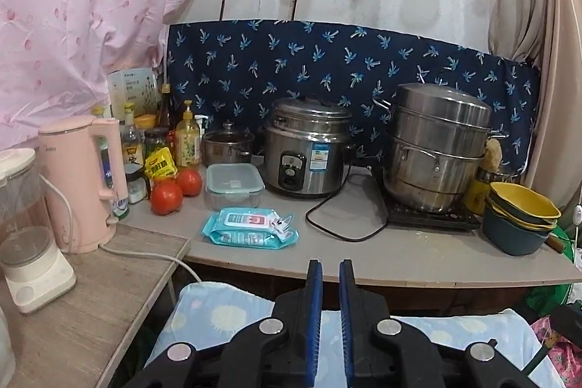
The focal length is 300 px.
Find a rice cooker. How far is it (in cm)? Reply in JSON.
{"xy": [309, 147], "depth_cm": 78.0}
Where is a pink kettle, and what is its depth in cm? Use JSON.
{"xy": [89, 204], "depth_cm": 42.2}
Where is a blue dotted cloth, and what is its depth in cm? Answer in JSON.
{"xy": [211, 312], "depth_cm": 44.2}
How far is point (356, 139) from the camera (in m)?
1.098
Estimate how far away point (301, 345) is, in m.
0.072
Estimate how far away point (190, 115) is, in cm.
85.3
